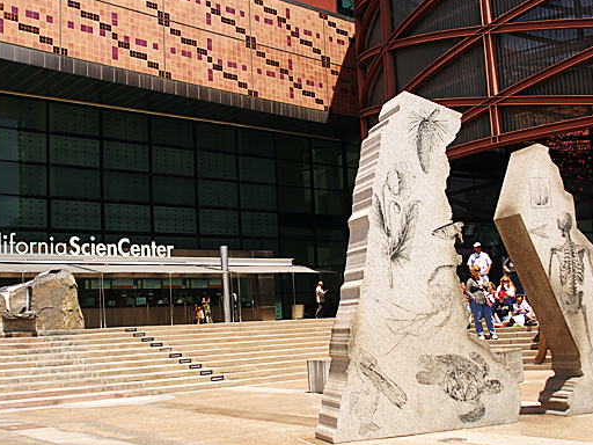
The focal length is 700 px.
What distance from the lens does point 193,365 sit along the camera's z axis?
58.3 ft

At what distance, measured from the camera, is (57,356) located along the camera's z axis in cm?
1695

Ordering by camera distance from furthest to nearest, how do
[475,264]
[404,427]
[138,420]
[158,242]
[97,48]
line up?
[158,242], [97,48], [475,264], [138,420], [404,427]

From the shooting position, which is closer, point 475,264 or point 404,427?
point 404,427

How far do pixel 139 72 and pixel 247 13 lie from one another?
6.38m

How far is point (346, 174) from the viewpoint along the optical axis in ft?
126

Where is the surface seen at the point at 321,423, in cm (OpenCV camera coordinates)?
(24, 191, 671)

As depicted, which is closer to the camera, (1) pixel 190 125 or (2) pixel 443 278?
(2) pixel 443 278

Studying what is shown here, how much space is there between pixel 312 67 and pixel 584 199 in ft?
49.6

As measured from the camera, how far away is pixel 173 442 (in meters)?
7.11

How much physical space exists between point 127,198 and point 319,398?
880 inches

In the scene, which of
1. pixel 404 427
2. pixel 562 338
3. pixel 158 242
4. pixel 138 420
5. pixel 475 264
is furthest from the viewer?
pixel 158 242

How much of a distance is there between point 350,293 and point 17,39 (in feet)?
74.1

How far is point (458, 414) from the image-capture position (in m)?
6.94

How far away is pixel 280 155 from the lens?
37.0m

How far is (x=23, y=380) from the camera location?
598 inches

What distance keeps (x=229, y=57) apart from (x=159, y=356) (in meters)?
16.6

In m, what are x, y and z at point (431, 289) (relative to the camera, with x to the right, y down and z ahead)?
(1.38, 0.68, 7.13)

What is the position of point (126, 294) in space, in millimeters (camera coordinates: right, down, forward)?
(-7131, 3045, 29944)

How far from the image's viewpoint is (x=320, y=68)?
34.0 m

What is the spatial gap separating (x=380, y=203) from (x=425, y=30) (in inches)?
867

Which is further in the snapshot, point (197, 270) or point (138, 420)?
point (197, 270)

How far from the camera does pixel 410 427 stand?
21.9 feet
